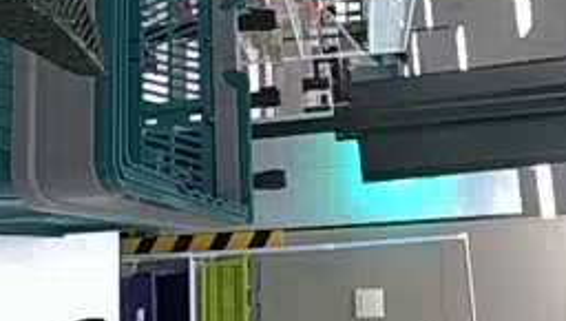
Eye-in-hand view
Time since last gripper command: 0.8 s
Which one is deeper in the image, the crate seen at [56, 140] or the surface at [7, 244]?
the surface at [7, 244]

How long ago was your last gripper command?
My last gripper command was 0.8 s ago.

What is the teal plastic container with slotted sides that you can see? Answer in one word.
Crate

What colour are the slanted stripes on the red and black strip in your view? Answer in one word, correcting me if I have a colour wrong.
Yellow

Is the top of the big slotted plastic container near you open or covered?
Its top is open.

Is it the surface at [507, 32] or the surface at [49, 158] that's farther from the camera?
the surface at [507, 32]

